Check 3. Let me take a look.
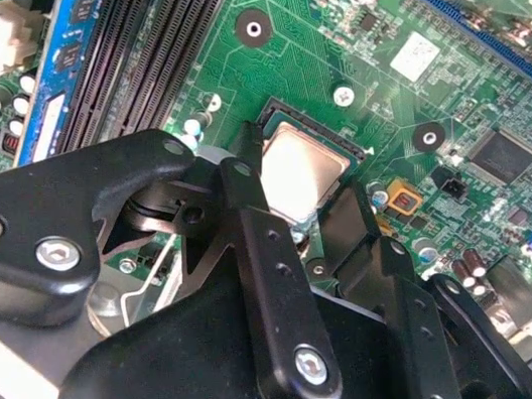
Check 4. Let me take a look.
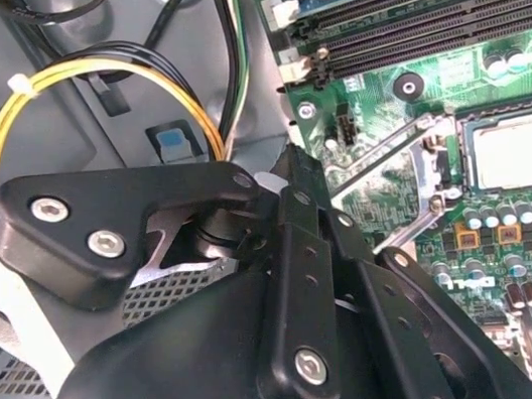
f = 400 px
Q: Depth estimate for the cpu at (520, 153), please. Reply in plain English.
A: About 6.3 inches from the camera.
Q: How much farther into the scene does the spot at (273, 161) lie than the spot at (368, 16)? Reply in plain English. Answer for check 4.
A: Depth difference is 1.6 inches.
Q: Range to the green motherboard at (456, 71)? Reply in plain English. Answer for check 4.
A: Maybe 6.1 inches.
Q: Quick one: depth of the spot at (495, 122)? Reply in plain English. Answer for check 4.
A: It's 6.2 inches away.
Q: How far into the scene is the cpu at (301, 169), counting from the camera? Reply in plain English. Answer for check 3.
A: Around 5.9 inches.
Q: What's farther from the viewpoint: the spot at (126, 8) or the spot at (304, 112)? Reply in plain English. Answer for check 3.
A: The spot at (304, 112) is further.
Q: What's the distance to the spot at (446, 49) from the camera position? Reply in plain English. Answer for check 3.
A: About 5.2 inches from the camera.
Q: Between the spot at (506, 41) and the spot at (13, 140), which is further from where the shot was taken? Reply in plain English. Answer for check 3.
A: It's the spot at (13, 140).
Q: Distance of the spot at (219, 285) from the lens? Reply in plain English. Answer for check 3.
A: I'd estimate 3.1 inches.
